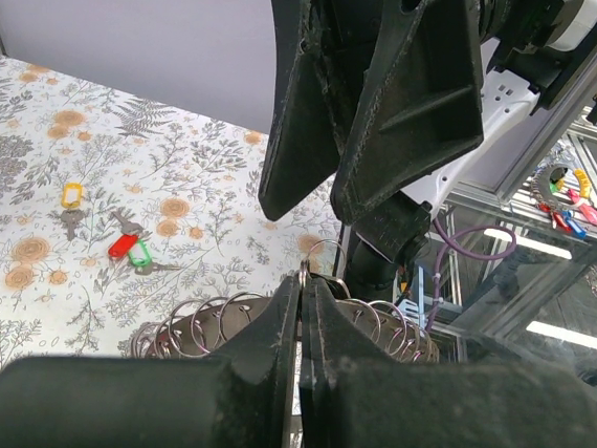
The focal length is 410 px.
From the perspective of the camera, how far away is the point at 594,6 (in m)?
0.40

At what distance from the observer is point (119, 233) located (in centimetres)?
54.0

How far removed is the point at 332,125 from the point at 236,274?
1.225 feet

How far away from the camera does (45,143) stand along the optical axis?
0.63 meters

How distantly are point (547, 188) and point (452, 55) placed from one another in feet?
2.67

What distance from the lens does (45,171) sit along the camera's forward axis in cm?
58.8

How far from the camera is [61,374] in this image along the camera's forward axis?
0.03 m

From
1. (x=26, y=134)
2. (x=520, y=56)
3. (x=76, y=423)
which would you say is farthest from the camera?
(x=26, y=134)

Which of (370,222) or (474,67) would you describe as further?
(370,222)

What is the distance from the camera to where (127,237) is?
531mm

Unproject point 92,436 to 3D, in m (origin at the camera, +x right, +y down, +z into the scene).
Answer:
(-0.015, 0.016, 0.030)

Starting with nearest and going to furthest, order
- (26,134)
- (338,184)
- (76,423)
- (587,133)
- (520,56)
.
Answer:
(76,423)
(338,184)
(520,56)
(26,134)
(587,133)

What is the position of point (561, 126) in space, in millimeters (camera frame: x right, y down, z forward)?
(442, -164, 670)

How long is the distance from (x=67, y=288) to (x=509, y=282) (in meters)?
0.62

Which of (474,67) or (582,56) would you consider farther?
(582,56)

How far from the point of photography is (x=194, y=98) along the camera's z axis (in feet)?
2.62

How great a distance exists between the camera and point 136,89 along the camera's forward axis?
2.648 ft

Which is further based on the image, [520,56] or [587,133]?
[587,133]

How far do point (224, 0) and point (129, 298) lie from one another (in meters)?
0.50

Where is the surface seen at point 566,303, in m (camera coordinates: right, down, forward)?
(0.426, 0.126, 0.627)

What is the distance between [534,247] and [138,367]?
806mm

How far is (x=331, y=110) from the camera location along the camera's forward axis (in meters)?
0.19

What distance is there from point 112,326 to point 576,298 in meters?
0.68
